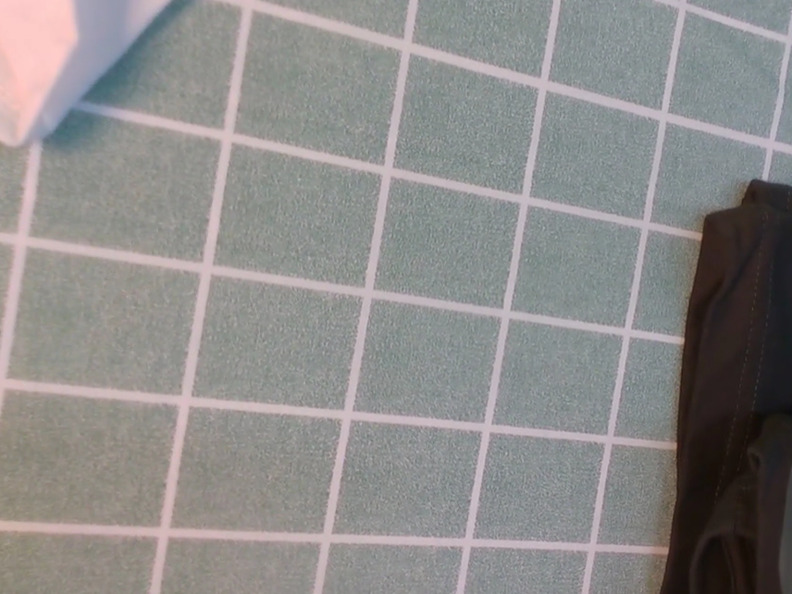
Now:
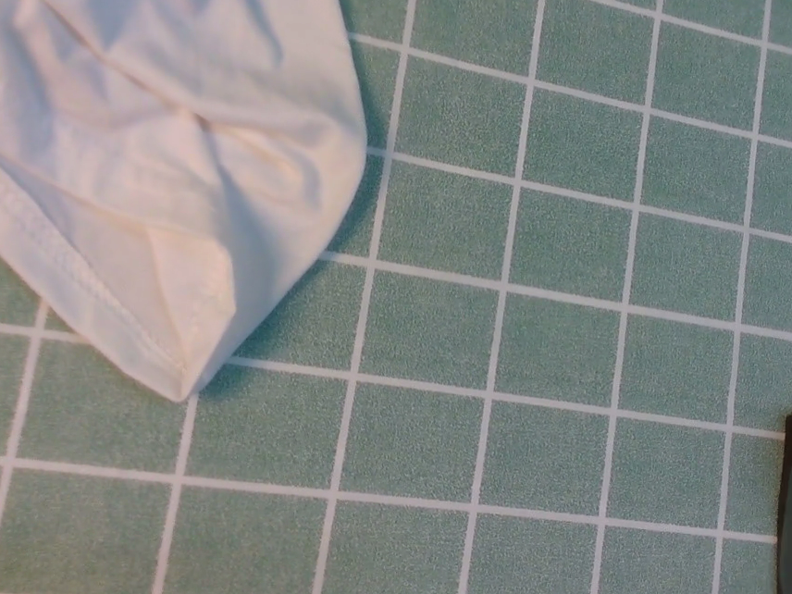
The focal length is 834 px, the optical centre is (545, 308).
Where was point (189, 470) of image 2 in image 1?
[34, 230]
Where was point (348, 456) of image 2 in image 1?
[222, 231]
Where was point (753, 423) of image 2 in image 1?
[671, 221]
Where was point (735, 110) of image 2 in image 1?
out of view
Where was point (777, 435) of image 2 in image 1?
[694, 235]
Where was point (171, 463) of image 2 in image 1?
[12, 221]
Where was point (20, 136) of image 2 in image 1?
out of view
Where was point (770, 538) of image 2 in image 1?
[678, 338]
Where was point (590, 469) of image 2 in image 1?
[496, 258]
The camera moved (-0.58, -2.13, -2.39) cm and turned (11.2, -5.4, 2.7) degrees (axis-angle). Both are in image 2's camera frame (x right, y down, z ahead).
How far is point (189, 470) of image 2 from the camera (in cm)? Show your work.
In image 1: (34, 230)
Lens distortion: small
With the camera's turn undone = (34, 230) rotated by (-11.2, 5.4, -2.7) degrees = (136, 415)
Parallax in y = 415 - 470 = -55 px
Pixels from centre = 415 - 308 = 107 px
Depth = (focal length · move down - pixels from centre · move ahead) / parallax = (834 · (-2.13) - 107 · (-2.39)) / (-55) = (-1776.42 - (-255.73)) / (-55) = -1520.69 / (-55) = 27.6 cm
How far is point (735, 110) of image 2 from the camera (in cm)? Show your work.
In image 1: out of view, so can't triangulate
Depth ≈ 36.3 cm
